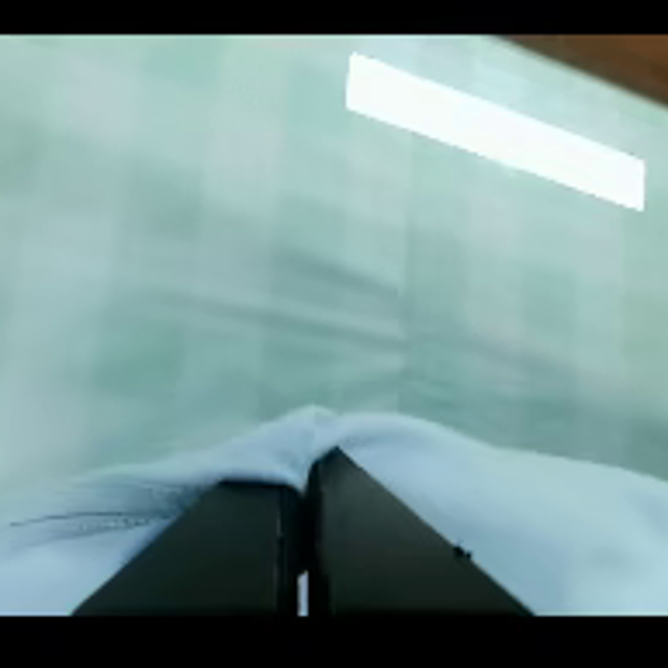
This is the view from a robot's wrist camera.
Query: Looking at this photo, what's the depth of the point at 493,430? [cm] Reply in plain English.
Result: The distance between the lens and the point at 493,430 is 45.2 centimeters.
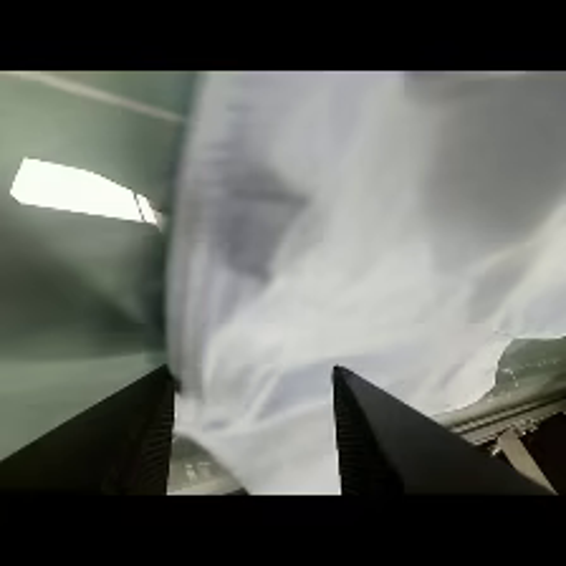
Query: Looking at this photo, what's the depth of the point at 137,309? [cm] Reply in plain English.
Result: The distance between the lens and the point at 137,309 is 15.5 centimeters.
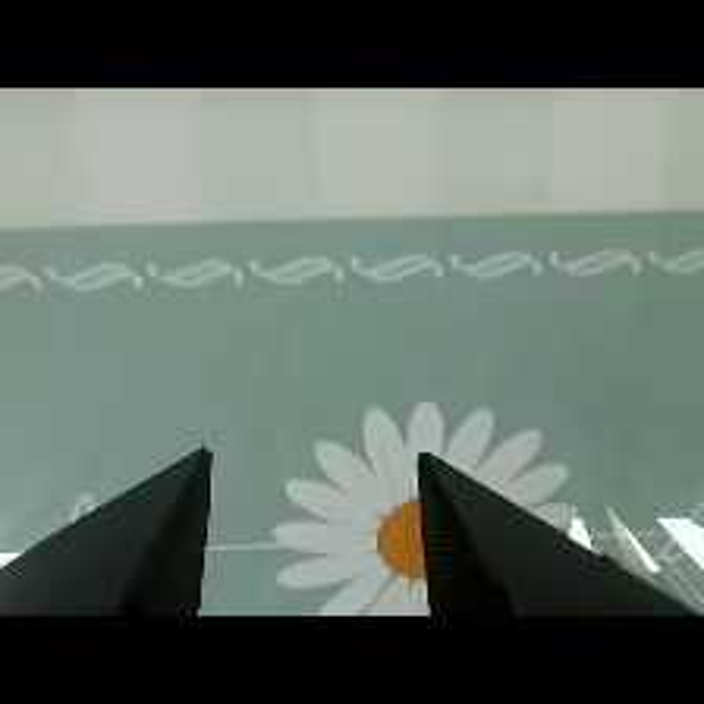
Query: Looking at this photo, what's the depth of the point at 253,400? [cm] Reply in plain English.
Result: The distance between the lens and the point at 253,400 is 27.8 centimeters.
